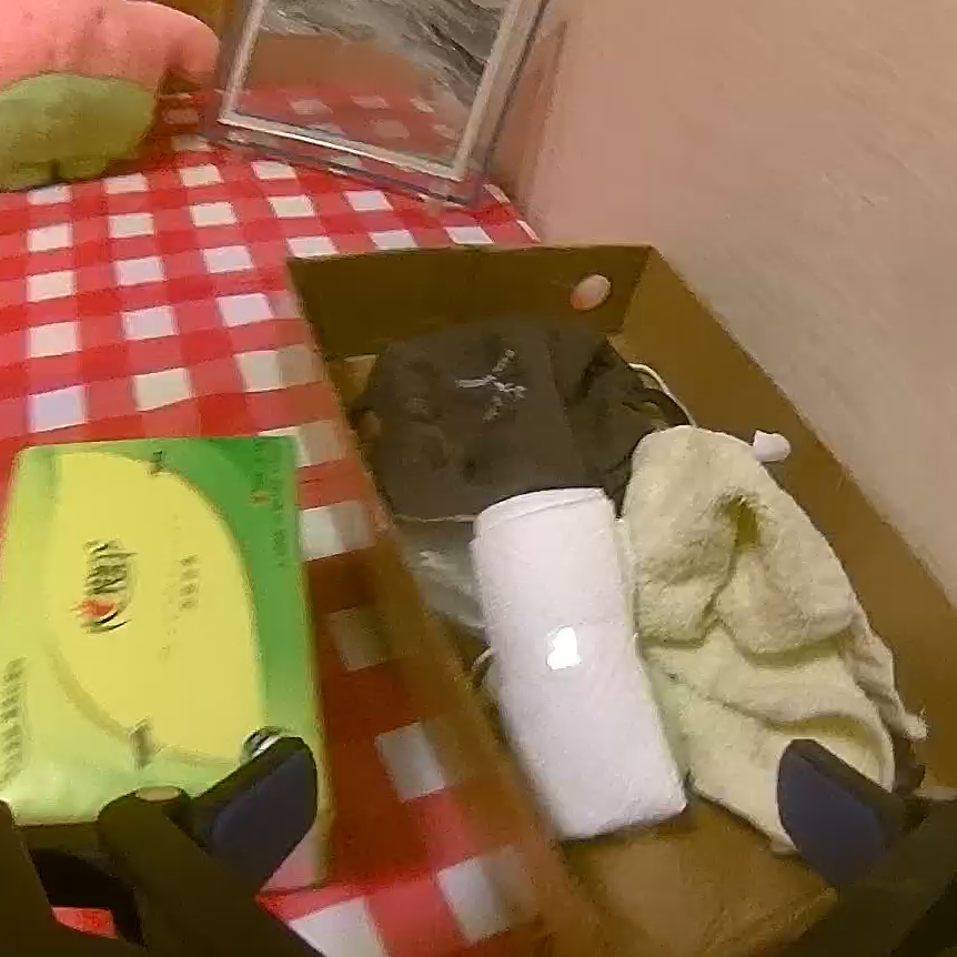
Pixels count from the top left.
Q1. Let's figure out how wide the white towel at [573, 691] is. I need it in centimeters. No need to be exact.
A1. 5 centimeters

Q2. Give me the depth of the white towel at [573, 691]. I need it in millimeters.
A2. 270 millimeters

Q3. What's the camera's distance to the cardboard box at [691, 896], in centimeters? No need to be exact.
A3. 28 centimeters

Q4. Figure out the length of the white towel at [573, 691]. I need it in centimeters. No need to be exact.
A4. 12 centimeters

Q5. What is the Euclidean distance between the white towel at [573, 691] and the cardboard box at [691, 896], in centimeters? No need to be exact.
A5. 9 centimeters

